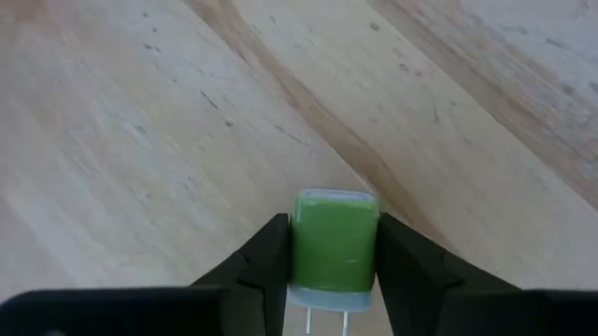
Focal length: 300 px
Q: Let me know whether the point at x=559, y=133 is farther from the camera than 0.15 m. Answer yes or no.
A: no
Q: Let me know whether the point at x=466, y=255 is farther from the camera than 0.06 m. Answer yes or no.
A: yes
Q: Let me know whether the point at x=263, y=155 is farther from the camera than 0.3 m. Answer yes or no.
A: no
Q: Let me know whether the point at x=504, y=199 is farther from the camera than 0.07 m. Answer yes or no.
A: yes
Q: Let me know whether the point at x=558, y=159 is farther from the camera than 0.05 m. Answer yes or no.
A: yes
